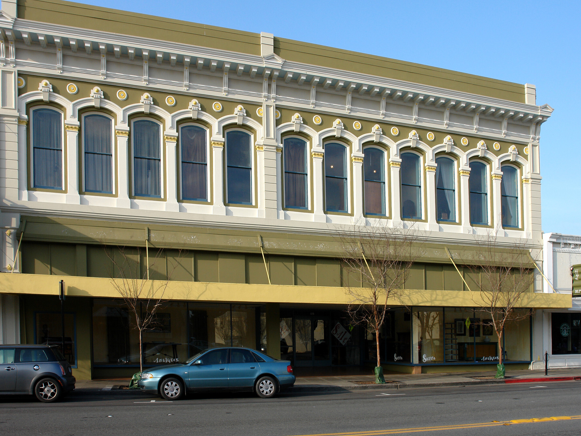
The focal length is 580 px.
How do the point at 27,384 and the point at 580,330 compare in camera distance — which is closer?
the point at 27,384

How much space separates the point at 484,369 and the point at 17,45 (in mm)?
21435

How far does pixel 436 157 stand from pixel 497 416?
14798 mm

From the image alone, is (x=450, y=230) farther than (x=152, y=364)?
Yes

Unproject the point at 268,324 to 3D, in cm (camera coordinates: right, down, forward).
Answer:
(-79, 383, 2114)

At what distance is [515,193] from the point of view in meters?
26.7

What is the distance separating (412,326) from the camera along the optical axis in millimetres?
23410

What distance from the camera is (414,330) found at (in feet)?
76.7

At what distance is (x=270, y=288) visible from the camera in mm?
19633

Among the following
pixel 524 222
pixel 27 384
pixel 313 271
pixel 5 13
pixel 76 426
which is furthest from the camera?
pixel 524 222

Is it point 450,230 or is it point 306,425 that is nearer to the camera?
point 306,425

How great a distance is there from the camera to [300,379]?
20166 millimetres

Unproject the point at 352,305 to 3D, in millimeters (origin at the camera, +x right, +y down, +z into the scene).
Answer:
(2271, 3161, 21237)

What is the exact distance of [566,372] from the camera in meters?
23.9

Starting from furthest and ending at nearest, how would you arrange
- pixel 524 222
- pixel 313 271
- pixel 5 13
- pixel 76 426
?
1. pixel 524 222
2. pixel 313 271
3. pixel 5 13
4. pixel 76 426

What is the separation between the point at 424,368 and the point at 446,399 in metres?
8.05

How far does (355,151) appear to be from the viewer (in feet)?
76.8

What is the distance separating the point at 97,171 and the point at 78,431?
11.5 meters

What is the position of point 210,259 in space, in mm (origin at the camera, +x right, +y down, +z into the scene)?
(-2802, 1466, 20564)

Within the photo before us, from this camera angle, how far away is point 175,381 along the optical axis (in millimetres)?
14961

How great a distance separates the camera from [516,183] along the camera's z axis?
26.8 meters

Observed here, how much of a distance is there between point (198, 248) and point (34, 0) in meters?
9.80

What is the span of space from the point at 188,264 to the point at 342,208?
666 cm
